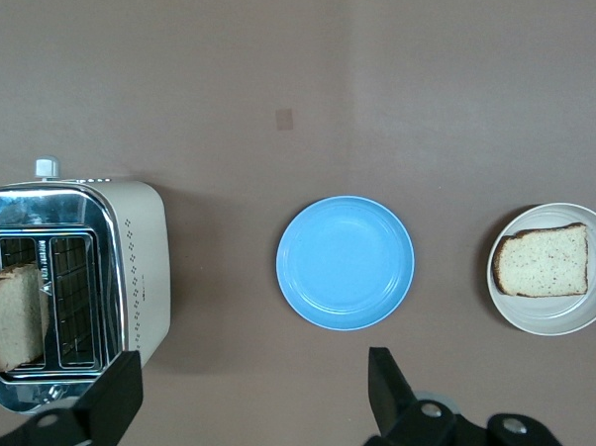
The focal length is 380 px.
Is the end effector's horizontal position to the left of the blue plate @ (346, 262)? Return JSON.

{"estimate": true}

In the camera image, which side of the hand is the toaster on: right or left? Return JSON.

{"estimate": "left"}

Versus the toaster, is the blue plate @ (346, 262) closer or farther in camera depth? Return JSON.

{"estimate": "farther"}

